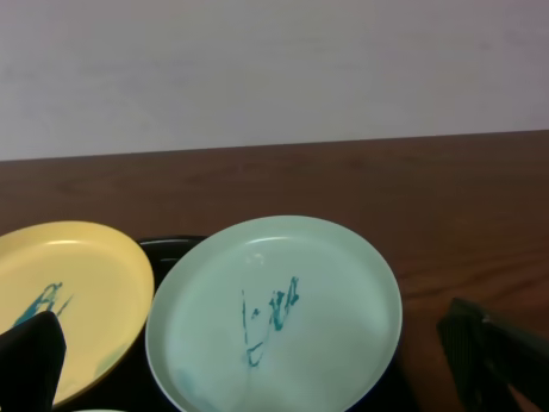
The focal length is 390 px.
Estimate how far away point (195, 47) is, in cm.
54.0
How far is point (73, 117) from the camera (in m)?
0.60
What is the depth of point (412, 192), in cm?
46.1
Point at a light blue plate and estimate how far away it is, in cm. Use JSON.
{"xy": [275, 318], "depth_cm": 28.2}
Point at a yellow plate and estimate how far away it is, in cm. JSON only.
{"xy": [67, 268], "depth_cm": 34.4}
